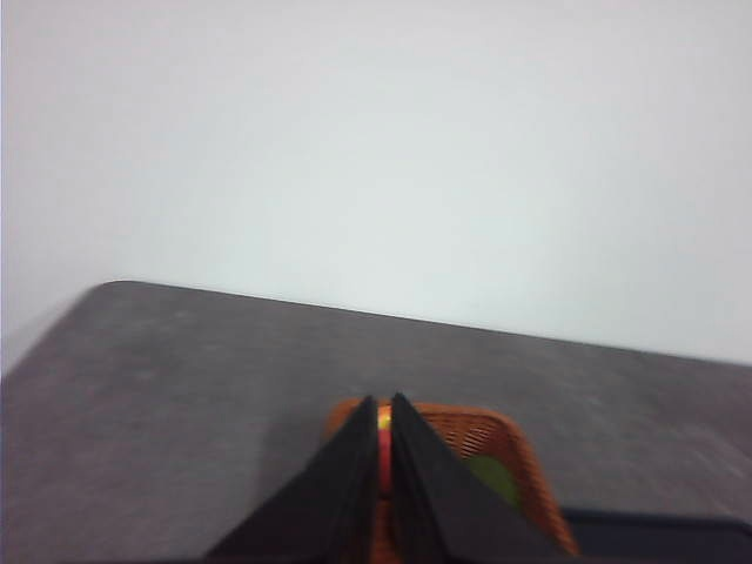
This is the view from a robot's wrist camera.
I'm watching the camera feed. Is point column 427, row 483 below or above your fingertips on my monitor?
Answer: below
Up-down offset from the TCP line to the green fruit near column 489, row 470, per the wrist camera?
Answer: down by 25.1cm
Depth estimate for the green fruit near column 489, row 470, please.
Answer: 47.4cm
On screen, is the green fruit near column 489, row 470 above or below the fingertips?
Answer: below
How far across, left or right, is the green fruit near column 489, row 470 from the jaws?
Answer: right by 9.2cm
